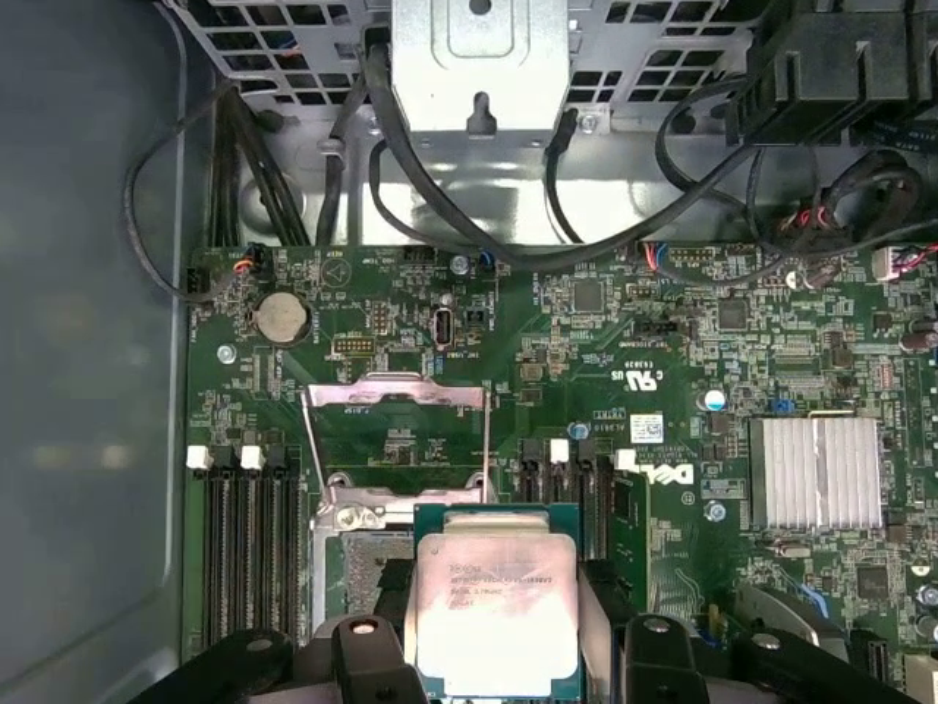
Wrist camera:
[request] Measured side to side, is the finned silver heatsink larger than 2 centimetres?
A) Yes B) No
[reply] A)
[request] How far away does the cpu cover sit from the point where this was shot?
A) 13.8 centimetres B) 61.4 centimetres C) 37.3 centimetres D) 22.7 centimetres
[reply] D)
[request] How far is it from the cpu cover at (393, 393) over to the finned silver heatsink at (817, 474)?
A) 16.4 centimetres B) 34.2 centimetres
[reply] A)
